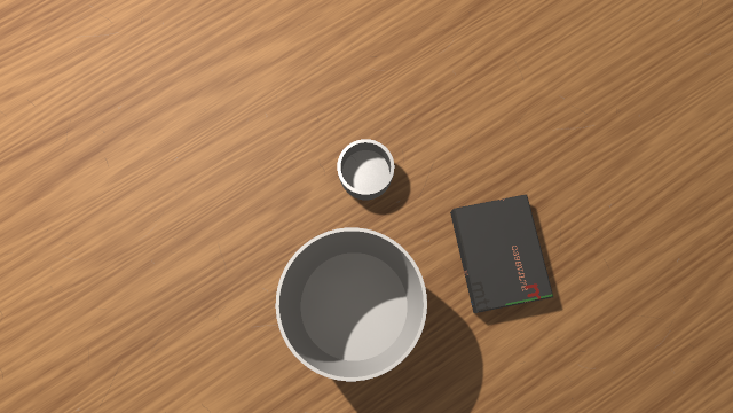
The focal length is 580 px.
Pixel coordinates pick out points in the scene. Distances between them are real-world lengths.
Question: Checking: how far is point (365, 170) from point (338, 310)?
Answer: ~3.1 in

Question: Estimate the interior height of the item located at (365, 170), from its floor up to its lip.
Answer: ~0.5 in

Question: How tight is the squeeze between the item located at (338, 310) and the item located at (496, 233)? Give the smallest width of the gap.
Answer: ~1.2 in

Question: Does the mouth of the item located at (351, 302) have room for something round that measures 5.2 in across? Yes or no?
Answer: No

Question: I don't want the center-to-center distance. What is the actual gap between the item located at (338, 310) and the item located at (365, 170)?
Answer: ~1.0 in

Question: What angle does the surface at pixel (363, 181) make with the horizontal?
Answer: ~0°

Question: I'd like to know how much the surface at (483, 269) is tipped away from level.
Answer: ~0°

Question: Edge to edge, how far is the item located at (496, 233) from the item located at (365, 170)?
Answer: ~1.5 in

